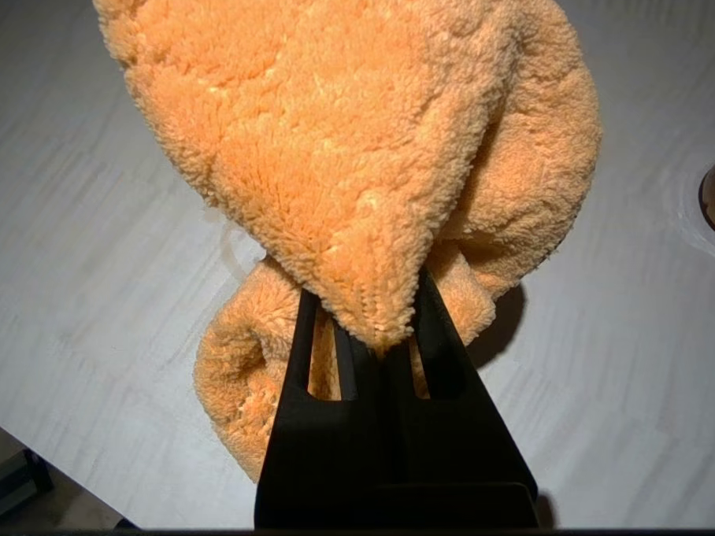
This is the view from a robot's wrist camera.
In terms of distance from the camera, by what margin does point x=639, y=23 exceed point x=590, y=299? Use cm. ~5.3 centimeters
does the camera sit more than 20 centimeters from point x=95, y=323 yes
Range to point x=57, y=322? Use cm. ~36.1 centimeters
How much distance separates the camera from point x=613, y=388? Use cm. ~31.4 centimeters
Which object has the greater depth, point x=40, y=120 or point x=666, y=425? point x=40, y=120
